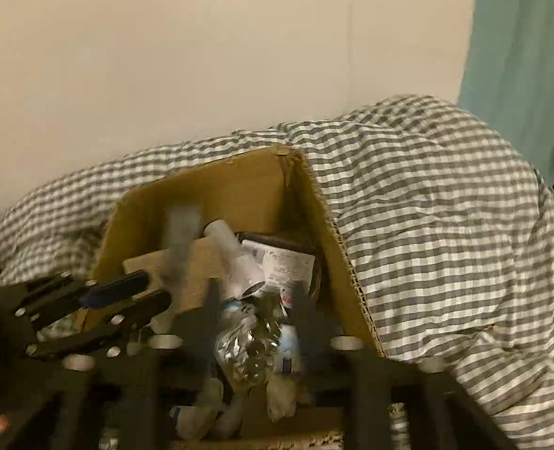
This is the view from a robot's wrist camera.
Q1. Compute the depth of the spot at pixel (115, 222) in camera coordinates. Use centimeters.
A1. 26.1 cm.

Q2. Please tell me the depth of the spot at pixel (439, 311) as seen from the camera. Use centimeters.
A2. 28.3 cm.

Q3. I need to know: is the spot at pixel (181, 365) nearer the camera than the spot at pixel (157, 439) is? True or false?
A3. False.

Q4. Less than 14 cm from the camera: is that where the spot at pixel (232, 202) is? True or false?
A4. False.

Q5. Give an estimate of the distance between the spot at pixel (439, 311) and the spot at pixel (157, 439). Use centimeters.
A5. 32.1 cm.

Q6. How far is the spot at pixel (401, 304) from me, looking through this camera (centimeters)?
A6. 29.2 cm.

